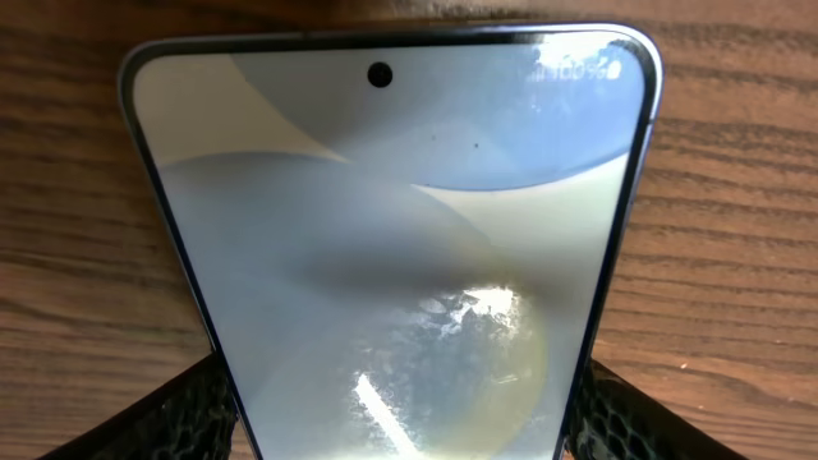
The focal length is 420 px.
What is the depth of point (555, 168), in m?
0.065
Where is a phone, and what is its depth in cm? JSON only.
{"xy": [393, 170], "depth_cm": 6.5}
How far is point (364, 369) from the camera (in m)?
0.086
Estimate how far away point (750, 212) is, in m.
0.096
